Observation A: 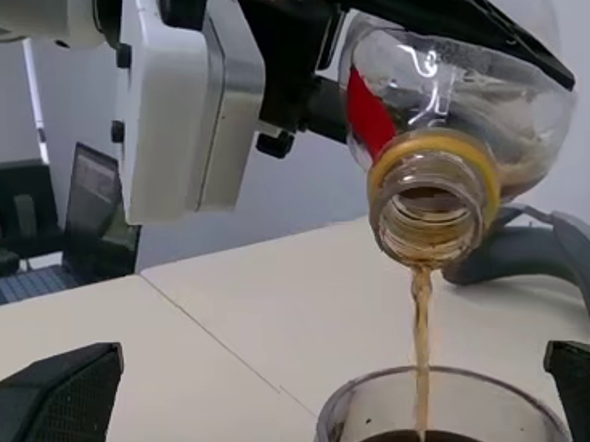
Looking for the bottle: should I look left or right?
right
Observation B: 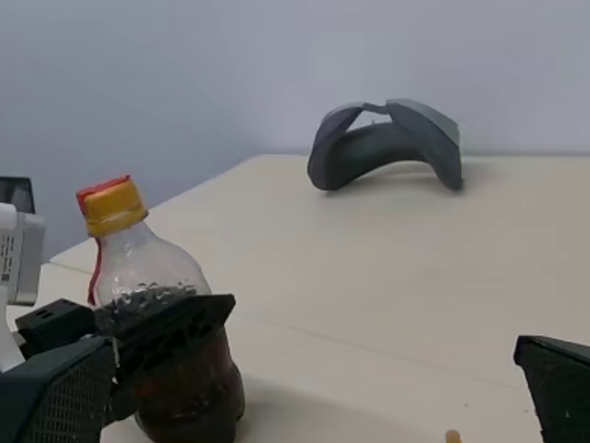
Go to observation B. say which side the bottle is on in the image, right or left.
left
